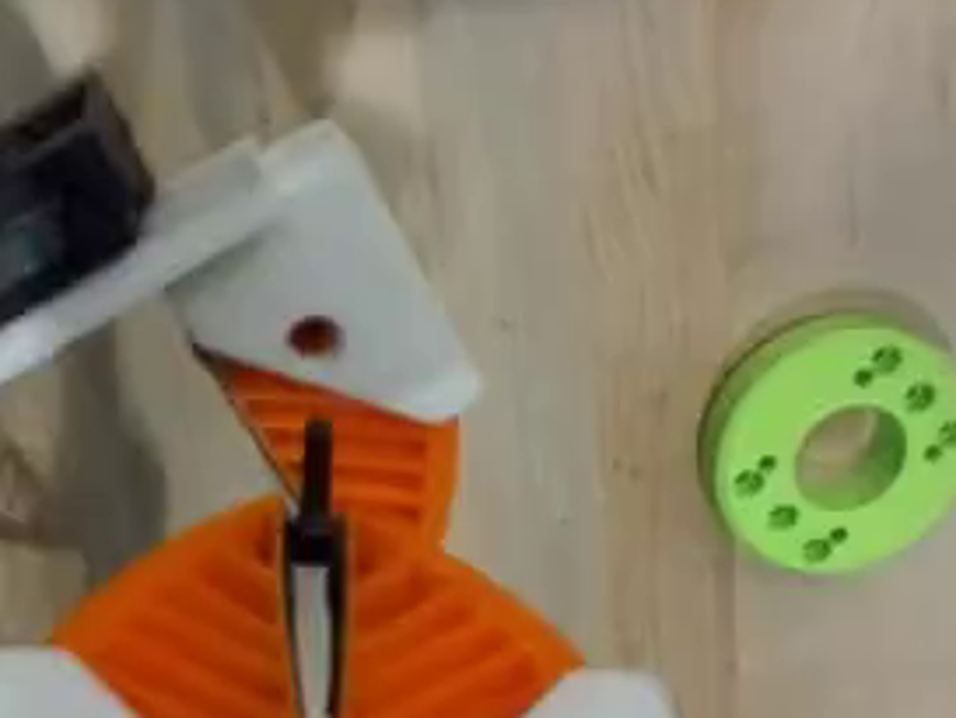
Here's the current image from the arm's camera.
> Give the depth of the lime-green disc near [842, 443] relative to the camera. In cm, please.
43.8 cm
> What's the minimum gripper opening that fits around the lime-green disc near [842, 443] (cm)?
8.6 cm
